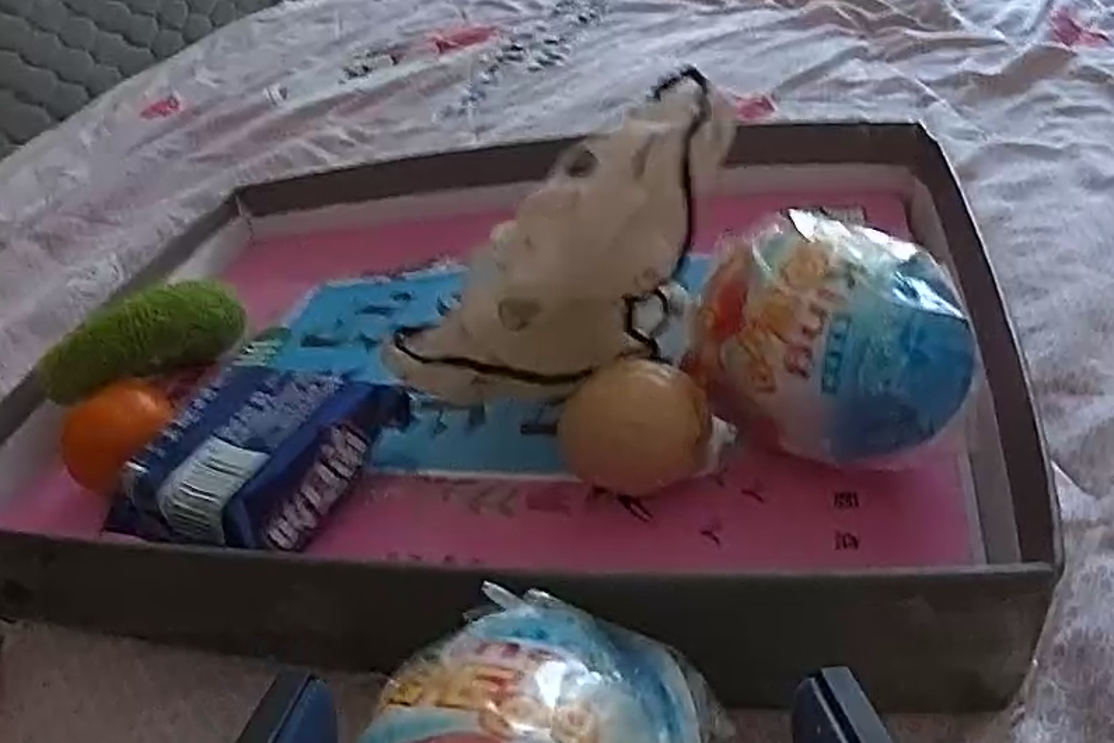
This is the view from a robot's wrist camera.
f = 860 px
Query: Which side border of the image, left or right, has less space between it and the blue-wrapped toy egg located at 831,344?
Options: left | right
Result: right
Query: Turning the photo upside down by spinning it 180 degrees, on which side would the blue-wrapped toy egg located at 831,344 appear, right or left?
Options: left | right
Result: left
